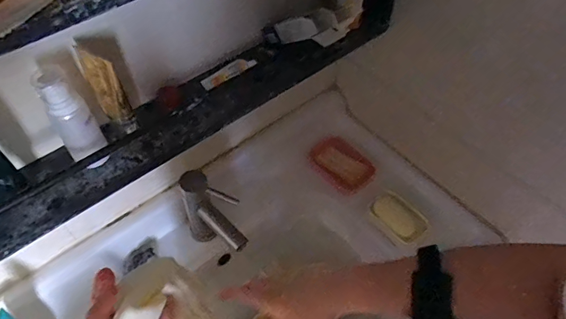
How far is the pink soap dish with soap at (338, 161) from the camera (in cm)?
89.2
